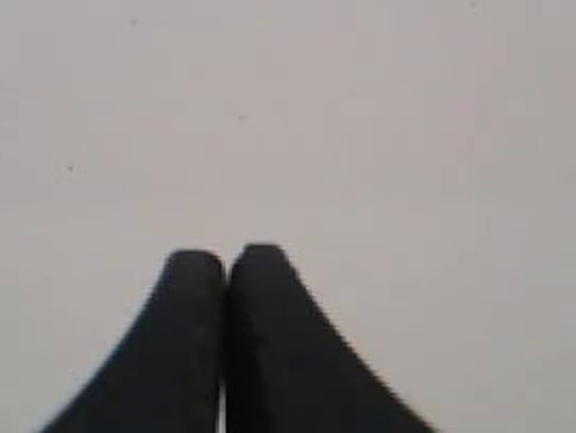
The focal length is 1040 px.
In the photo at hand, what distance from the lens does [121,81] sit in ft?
1.69

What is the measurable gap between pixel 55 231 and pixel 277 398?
0.35 m

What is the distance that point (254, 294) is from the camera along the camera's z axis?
104 millimetres

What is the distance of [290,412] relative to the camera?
0.08 meters

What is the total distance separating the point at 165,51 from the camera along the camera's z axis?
53.6 centimetres

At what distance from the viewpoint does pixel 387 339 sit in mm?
374

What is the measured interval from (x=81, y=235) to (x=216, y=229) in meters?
0.06

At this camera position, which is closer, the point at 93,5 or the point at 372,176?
the point at 372,176

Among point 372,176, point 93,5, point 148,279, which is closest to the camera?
point 148,279

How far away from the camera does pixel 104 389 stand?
85 mm

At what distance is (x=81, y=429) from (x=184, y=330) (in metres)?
0.02

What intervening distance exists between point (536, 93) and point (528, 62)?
0.03 metres

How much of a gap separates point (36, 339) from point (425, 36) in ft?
0.88

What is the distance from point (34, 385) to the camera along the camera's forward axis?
0.36m

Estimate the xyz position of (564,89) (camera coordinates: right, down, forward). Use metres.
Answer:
(0.130, -0.060, 0.497)

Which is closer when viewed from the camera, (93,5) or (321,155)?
(321,155)

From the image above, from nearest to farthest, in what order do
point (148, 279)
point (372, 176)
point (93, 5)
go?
1. point (148, 279)
2. point (372, 176)
3. point (93, 5)

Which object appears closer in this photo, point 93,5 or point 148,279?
point 148,279

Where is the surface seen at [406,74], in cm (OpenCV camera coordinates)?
(5.8, -6.9, 51.1)

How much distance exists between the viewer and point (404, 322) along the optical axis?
0.38m

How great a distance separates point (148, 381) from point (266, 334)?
0.01 m

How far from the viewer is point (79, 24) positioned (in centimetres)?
56.2

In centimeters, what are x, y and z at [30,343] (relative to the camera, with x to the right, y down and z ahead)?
(-9.2, 4.5, 37.6)
